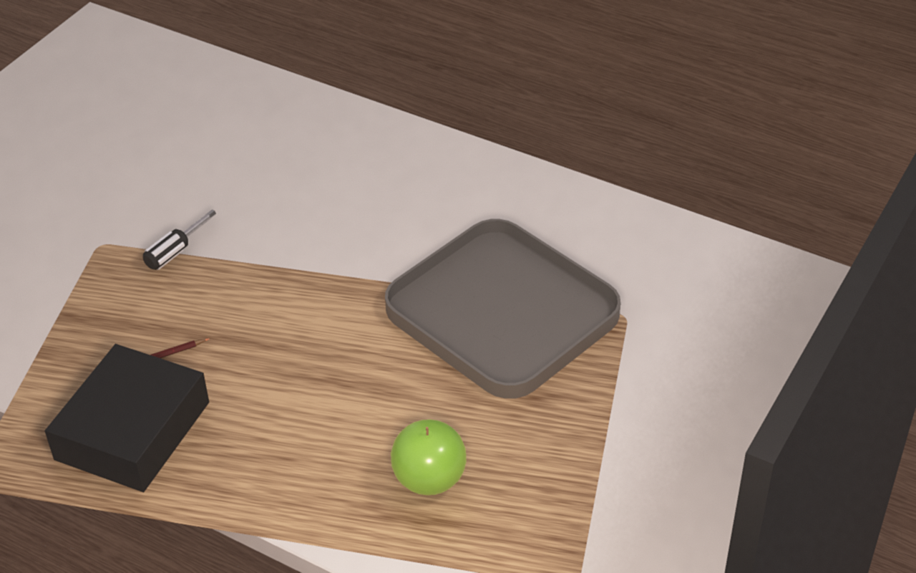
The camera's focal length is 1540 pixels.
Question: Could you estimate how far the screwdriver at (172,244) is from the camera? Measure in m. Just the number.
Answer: 1.76

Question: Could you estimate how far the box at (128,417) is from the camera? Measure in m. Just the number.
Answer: 1.55

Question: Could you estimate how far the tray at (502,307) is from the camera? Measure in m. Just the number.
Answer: 1.71

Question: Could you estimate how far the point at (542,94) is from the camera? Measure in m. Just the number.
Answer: 3.07

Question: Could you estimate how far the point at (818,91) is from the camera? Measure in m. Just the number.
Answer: 3.06

